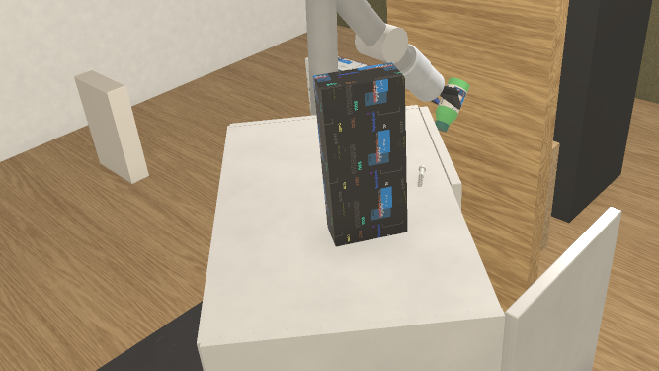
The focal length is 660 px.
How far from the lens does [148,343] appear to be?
52.71 inches

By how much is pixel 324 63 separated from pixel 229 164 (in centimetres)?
25.5

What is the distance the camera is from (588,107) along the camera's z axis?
271.7 cm

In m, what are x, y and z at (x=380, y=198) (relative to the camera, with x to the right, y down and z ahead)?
(0.056, 0.014, 0.718)

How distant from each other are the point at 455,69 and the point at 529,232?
1.874 ft

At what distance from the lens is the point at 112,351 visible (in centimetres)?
256.1

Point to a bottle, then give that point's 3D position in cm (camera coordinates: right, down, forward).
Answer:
[447, 108], at (23.8, -15.6, 132.8)

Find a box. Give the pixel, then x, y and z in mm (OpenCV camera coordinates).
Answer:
[363, 151], at (35, -35, 682)

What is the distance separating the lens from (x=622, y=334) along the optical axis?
7.994 feet

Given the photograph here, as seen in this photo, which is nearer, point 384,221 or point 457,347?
point 457,347

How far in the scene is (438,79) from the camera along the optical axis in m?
1.25

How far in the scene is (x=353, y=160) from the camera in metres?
0.69

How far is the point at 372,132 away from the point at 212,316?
24.6 centimetres

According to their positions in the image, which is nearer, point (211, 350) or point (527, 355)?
point (211, 350)

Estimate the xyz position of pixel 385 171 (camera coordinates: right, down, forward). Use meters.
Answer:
(0.060, -0.015, 0.702)

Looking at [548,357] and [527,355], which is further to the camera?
[548,357]

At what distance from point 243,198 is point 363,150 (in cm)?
21.9

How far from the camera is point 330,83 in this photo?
0.65 metres

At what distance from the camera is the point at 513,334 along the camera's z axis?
0.64m
